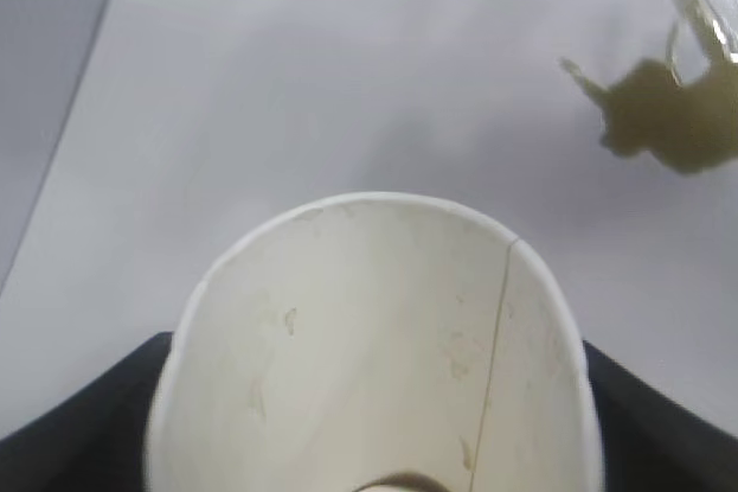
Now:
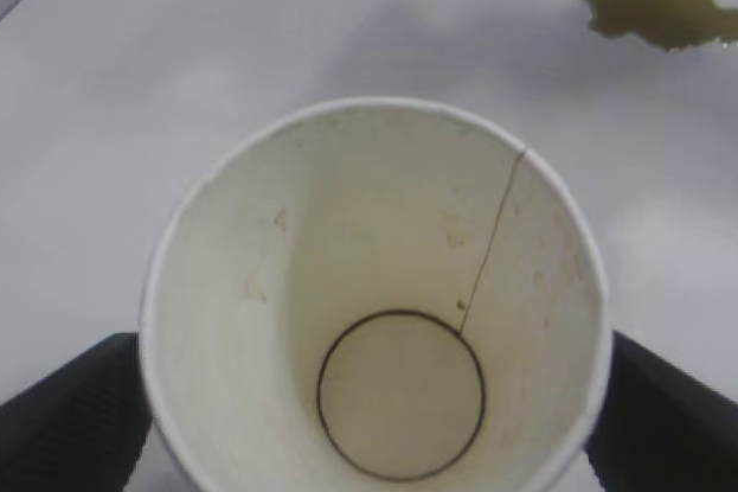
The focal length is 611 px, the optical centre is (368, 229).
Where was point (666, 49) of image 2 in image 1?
[683, 173]
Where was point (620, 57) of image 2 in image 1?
[630, 180]
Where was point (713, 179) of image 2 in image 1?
[711, 321]
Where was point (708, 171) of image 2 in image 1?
[708, 311]
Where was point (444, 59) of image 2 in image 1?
[454, 185]
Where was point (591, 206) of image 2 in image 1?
hidden
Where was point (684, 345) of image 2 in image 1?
hidden
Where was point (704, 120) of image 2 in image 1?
[710, 254]
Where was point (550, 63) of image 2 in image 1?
[558, 189]
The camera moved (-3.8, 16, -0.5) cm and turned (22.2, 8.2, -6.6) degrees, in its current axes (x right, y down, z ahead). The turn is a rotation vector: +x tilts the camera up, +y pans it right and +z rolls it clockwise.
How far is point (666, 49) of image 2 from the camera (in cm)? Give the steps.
In image 1: (683, 173)
Lens distortion: small
Without the rotation = (683, 173) rotated by (-22.2, -8.2, 6.6) degrees = (582, 443)
Disparity in y = 443 − 49 = 394 px
Pixels from centre = 443 − 229 = 214 px
Depth = (focal length × move down − pixels from centre × move ahead) / disparity = (611 × 16 − 214 × (-0.5)) / 394 = (9776 − (-107)) / 394 = 9883 / 394 = 25.1 cm
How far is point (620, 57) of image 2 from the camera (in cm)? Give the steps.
In image 1: (630, 180)
Lens distortion: small
Without the rotation = (630, 180) rotated by (-22.2, -8.2, 6.6) degrees = (532, 446)
Disparity in y = 446 − 57 = 389 px
Pixels from centre = 446 − 229 = 217 px
Depth = (focal length × move down − pixels from centre × move ahead) / disparity = (611 × 16 − 217 × (-0.5)) / 389 = (9776 − (-108.5)) / 389 = 9884.5 / 389 = 25.4 cm
